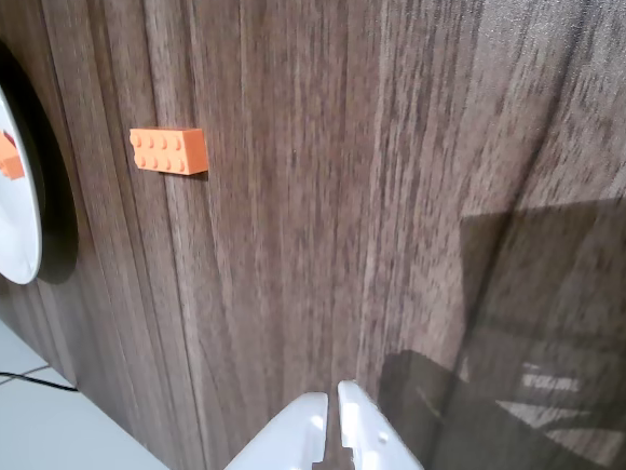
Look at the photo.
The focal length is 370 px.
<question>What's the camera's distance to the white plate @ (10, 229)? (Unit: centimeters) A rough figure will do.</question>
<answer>30</answer>
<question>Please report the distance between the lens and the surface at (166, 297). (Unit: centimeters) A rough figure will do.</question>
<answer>21</answer>
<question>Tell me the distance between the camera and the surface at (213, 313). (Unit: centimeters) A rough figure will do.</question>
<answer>19</answer>
